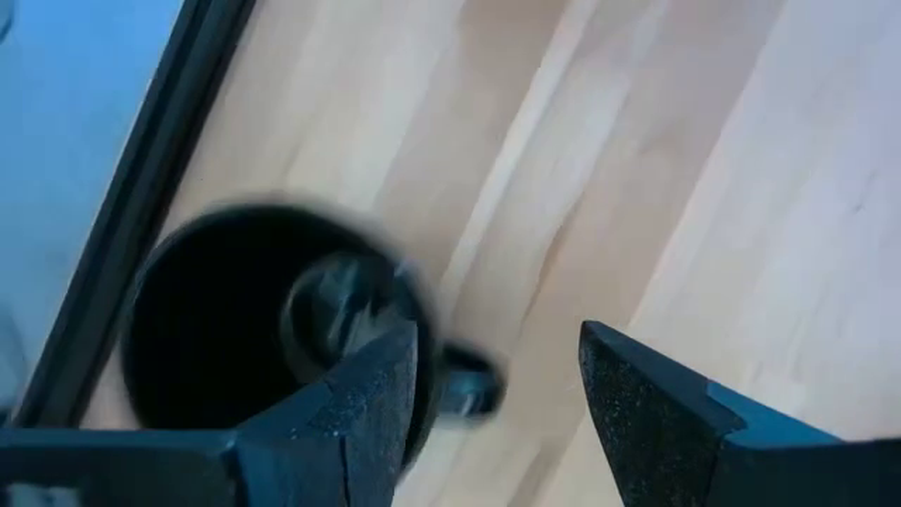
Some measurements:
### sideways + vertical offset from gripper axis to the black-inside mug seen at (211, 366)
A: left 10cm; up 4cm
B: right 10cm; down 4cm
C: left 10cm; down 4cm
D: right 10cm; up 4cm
C

